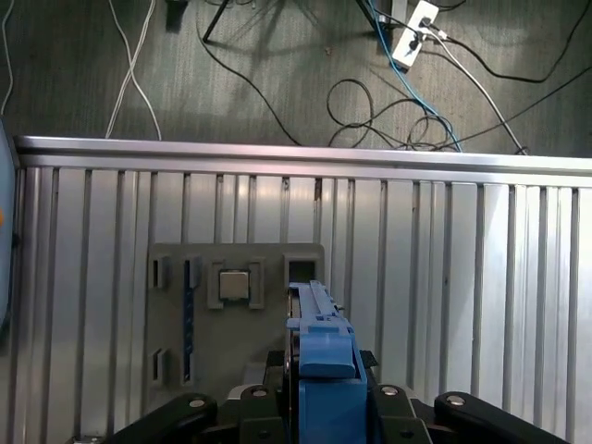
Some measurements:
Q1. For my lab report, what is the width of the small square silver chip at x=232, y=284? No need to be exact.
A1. 3cm

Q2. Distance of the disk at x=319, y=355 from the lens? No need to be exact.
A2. 12cm

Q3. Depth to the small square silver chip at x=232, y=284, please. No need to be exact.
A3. 42cm

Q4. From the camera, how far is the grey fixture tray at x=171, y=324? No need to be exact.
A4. 43cm

